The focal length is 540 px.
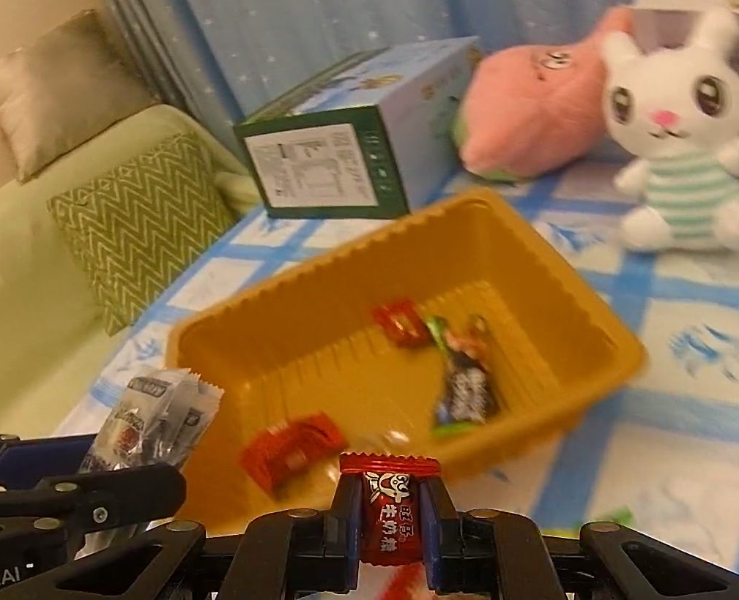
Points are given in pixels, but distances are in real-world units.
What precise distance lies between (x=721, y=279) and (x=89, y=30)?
1667mm

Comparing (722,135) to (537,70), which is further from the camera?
(537,70)

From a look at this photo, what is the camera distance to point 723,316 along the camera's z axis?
32.3 cm

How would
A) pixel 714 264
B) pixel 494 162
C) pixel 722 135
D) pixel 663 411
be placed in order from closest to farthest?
pixel 663 411
pixel 722 135
pixel 714 264
pixel 494 162

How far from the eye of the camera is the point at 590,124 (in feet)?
1.56

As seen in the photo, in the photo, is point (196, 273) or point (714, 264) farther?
point (196, 273)

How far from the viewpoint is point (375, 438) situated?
1.117ft

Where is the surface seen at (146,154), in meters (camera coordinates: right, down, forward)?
(-0.557, -0.375, 1.264)

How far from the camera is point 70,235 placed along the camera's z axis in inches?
45.68

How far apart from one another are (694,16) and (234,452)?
485 mm

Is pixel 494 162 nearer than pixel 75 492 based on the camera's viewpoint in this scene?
No

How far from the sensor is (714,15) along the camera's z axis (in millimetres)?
311

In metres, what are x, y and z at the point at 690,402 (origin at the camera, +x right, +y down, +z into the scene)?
(0.192, 0.058, 0.284)

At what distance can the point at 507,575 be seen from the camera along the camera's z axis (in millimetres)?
71

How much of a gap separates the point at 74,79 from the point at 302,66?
66.5 cm

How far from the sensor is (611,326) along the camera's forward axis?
0.27m

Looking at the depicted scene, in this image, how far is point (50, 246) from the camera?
1174 mm

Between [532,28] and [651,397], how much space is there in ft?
1.94

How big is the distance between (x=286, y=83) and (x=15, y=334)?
891 mm

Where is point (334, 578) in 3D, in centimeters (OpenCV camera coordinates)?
(-0.6, 4.7, 8.4)

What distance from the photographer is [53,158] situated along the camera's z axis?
1218 millimetres

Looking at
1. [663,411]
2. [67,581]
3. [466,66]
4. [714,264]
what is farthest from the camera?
[466,66]

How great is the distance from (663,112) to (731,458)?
0.797 ft
